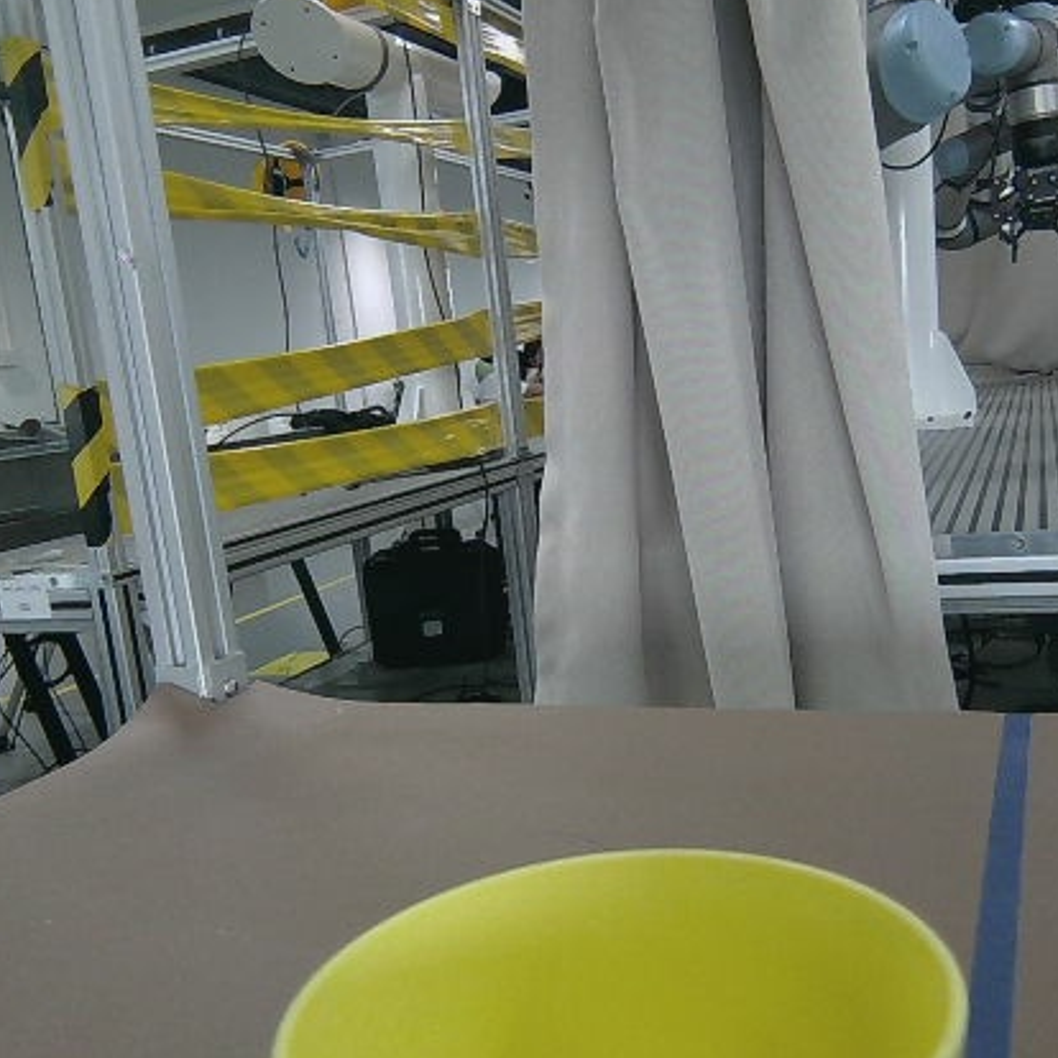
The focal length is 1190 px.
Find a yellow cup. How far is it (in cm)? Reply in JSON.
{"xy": [670, 1018], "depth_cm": 17.3}
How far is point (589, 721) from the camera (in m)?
0.53
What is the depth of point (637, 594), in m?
1.14
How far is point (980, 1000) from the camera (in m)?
0.29
